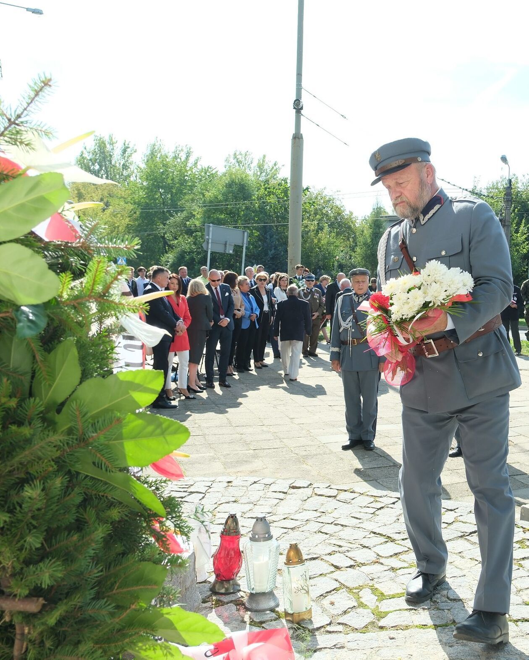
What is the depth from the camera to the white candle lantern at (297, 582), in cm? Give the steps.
Edges: (292, 543), (299, 621)
Actual size across the line of sight ≈ 39.0 cm
Size in pixels = sqrt((299 - 292)^2 + (621 - 543)^2) = 78 px
Focal length ≈ 640 px
Depth = focal length * actual size / size in pixels = 640 * 39.0 / 78 = 320.0 cm
